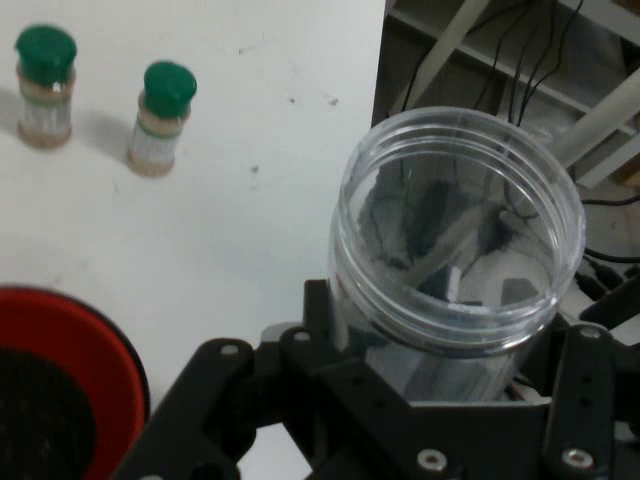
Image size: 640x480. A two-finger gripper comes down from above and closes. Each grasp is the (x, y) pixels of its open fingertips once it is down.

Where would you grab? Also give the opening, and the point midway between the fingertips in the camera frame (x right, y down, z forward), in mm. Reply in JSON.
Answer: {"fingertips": [[123, 94], [203, 119]], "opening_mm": 58, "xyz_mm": [-114, -97, 444]}

